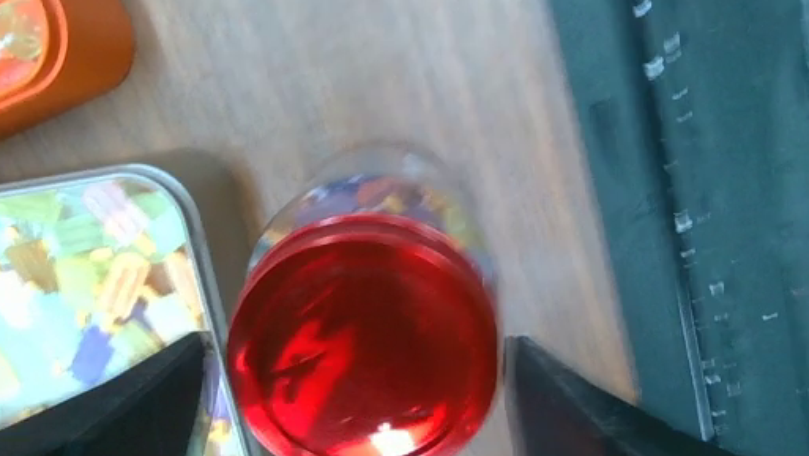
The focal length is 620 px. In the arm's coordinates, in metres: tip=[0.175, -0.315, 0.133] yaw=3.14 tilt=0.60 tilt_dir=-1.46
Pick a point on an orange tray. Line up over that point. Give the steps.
Orange tray: at (62, 7)
Spot straight below the gripper: (359, 346)
Offset right in the picture ≈ -0.105 m
Offset up in the picture ≈ 0.086 m
Picture right, in the arm's axes = (cos(yaw), sin(yaw)) = (cos(3.14), sin(3.14)) = (-1.000, 0.002)
Picture up, in the arm's axes = (-sin(yaw), cos(yaw)) = (-0.002, -1.000)
Move = offset right × picture right + offset up × picture up = -0.105 × (-1.000, 0.002) + 0.086 × (-0.002, -1.000) = (0.105, -0.086) m
New position = tip + move = (0.175, -0.315) + (0.105, -0.086) = (0.280, -0.401) m
Distance to move = √(0.105² + (-0.086)²) = 0.136 m
Lined up to begin with (within 0.02 m)? 0.136 ≥ 0.02, so no
